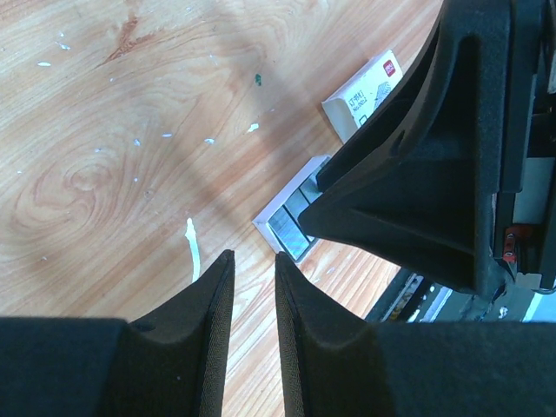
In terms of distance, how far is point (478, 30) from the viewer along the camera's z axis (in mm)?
78

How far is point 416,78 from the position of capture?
0.142m

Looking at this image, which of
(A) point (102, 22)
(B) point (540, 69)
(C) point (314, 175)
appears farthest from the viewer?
(C) point (314, 175)

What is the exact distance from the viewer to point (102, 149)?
153mm

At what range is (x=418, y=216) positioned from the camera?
5.49 inches

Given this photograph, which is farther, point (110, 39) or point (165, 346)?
point (110, 39)

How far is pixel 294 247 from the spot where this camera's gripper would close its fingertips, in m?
0.050

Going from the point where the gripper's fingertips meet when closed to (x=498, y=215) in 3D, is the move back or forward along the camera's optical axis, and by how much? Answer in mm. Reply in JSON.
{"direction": "back", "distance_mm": 30}

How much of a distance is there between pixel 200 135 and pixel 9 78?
0.257 feet

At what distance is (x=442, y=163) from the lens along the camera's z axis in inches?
4.76

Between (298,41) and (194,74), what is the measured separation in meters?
0.069

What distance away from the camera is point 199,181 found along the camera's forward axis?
0.177 m

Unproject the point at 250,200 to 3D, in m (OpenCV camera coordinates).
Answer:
(-0.014, -0.004, 0.193)

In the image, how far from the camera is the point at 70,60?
0.146 meters

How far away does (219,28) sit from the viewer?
0.184 metres

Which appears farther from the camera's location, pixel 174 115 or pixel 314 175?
pixel 314 175

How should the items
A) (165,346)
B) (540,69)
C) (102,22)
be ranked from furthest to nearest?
(102,22), (540,69), (165,346)

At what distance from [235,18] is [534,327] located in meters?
0.192

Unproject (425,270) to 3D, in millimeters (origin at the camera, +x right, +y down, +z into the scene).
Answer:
(57, 24, 149)

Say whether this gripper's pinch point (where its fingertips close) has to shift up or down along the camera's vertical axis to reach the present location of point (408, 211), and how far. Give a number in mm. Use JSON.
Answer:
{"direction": "up", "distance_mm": 19}

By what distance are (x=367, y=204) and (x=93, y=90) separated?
121mm

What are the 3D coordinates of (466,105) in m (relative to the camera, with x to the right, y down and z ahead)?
(0.050, -0.027, 0.102)

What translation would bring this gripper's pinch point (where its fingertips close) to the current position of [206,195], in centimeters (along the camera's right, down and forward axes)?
(-2.5, -2.6, 3.1)

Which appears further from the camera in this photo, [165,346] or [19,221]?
[19,221]

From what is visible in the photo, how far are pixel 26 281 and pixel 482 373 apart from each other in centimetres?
15.6

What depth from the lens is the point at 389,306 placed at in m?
0.285

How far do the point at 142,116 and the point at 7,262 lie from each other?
0.079m
